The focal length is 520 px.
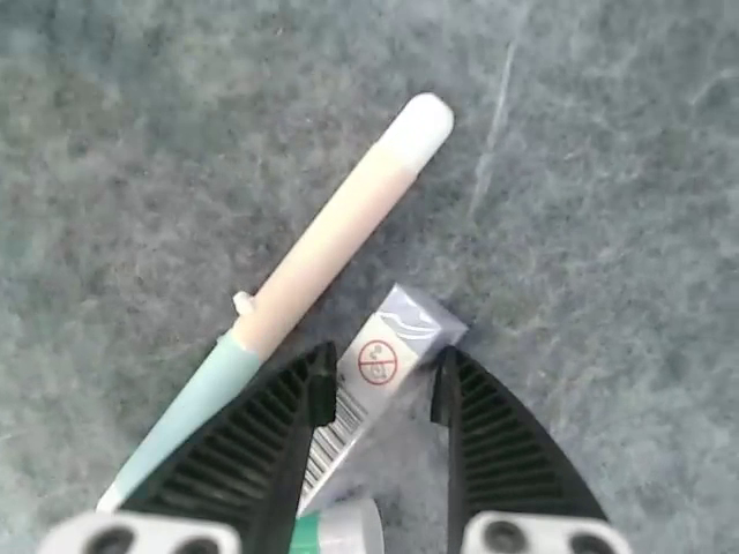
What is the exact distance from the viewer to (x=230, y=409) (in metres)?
0.105

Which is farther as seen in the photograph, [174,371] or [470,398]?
[174,371]

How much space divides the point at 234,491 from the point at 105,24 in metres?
0.115

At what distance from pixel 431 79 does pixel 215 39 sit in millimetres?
53

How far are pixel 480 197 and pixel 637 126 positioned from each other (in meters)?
0.037

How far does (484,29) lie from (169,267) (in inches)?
3.91

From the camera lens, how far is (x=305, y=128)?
0.128 m

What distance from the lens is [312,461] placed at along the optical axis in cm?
13.9

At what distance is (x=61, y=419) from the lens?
0.157 meters

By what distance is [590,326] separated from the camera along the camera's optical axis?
0.422 ft

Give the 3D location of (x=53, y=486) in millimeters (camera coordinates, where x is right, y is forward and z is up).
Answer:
(-103, 164, -66)

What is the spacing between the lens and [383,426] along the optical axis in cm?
14.4

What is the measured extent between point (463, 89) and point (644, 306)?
0.067 meters

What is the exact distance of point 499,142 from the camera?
0.122 metres

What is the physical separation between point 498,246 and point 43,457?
0.152 m

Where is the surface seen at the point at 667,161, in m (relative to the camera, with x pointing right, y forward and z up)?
(0.065, 0.118, 0.026)

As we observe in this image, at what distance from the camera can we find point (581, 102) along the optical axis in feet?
0.386

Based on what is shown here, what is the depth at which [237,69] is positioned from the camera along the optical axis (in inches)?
5.00

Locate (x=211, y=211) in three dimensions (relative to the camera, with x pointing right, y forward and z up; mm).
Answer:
(-44, 136, 17)
